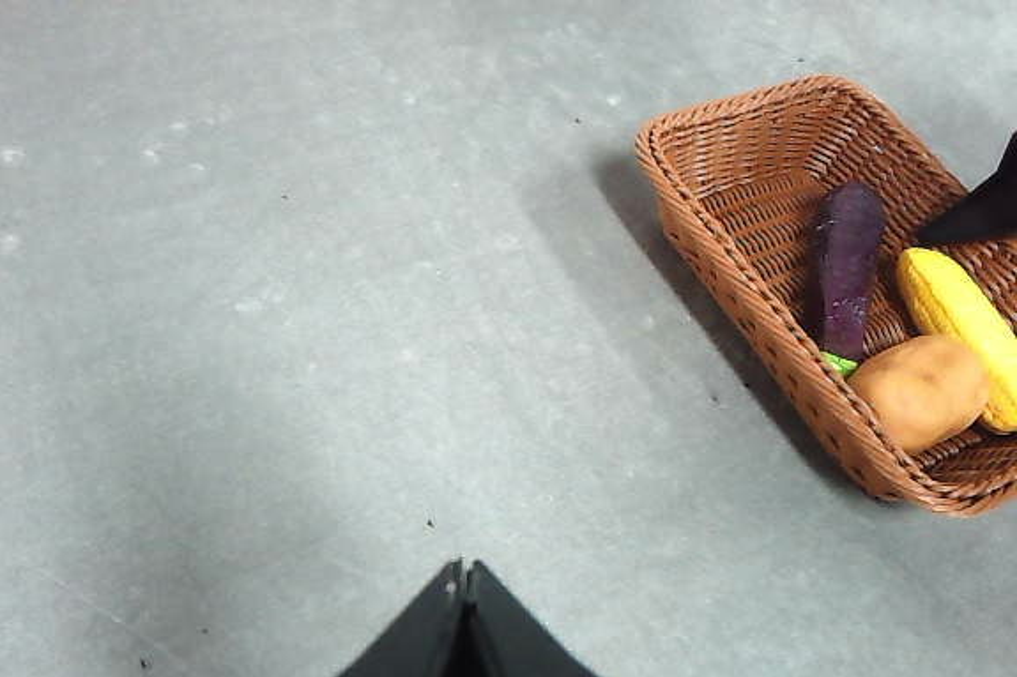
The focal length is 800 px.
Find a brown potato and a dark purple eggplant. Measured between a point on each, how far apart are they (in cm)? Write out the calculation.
Brown potato: pixel (924, 387), depth: about 42.2 cm
Dark purple eggplant: pixel (849, 221), depth: about 50.5 cm
Offset in the image plane: about 10.8 cm
Depth offset = 50.5 - 42.2 = 8.3 cm
Total distance = sqrt(offset in the image plane^2 + depth offset^2) = sqrt(10.8^2 + 8.3^2) = 13.6 cm
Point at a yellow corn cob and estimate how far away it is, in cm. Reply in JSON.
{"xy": [948, 304], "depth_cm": 46.2}
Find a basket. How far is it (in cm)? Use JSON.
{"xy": [743, 167], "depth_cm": 54.7}
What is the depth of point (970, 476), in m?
0.418
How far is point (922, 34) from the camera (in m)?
0.722
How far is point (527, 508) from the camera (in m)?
0.428
